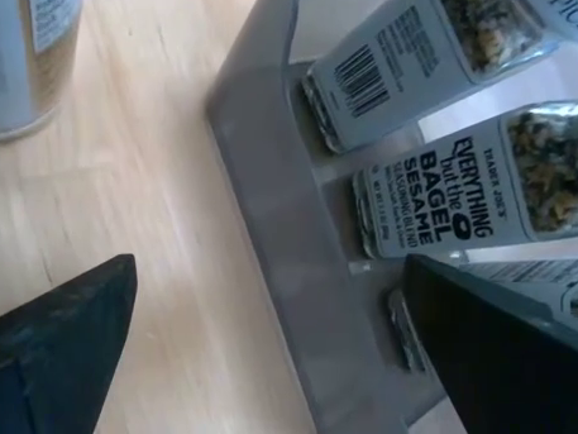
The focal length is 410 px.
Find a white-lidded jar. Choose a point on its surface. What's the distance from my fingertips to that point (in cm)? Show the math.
Where the fingertips would meet: at (273, 277), depth ≈ 10.9 cm
White-lidded jar: at (524, 180), depth ≈ 12.3 cm
Forward = object depth − fingertip depth = 12.3 − 10.9 = 1.4 cm
Right of the fingertips ≈ 7.7 cm
Down from the fingertips ≈ -2.6 cm
Distance = √(forward² + right² + down²) = √(1.4² + 7.7² + (-2.6)²) = 8.2 cm
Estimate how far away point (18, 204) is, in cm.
13.7
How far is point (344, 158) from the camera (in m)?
0.197
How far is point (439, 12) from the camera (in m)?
0.127
